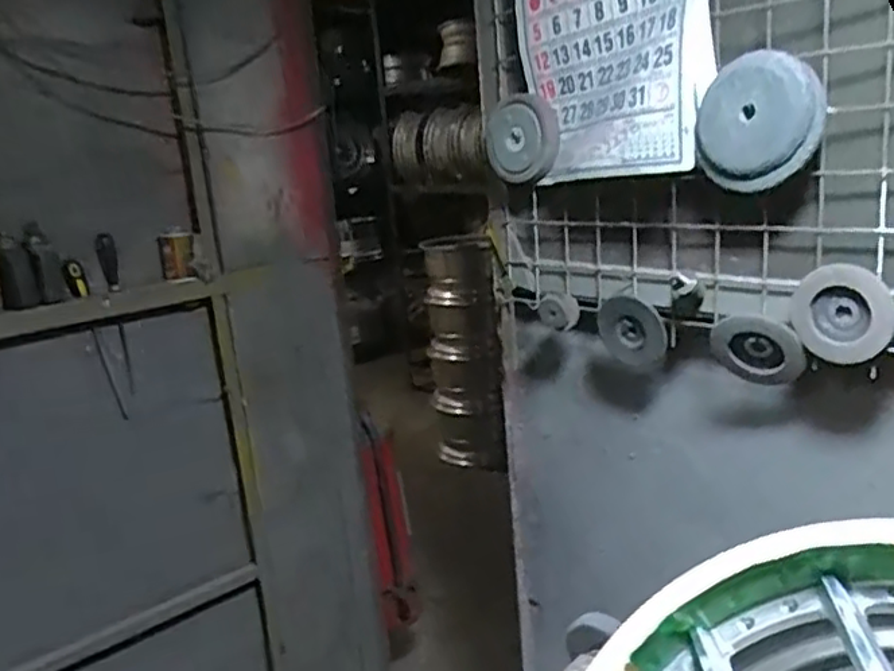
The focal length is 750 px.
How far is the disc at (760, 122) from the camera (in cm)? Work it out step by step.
Opposite edges: (759, 49), (759, 192)
Actual size ≈ 14.0 cm
Apparent size = 192 - 49 = 143 px
Depth = focal length × actual size / apparent size = 750 × 14.0 / 143 = 73.4 cm
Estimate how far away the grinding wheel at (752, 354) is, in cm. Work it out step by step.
Opposite edges: (709, 337), (807, 362)
Actual size ≈ 11.1 cm
Apparent size = √((807 - 709)² + (362 - 337)²) = 101 px
Depth = focal length × actual size / apparent size = 750 × 11.1 / 101 = 82.4 cm
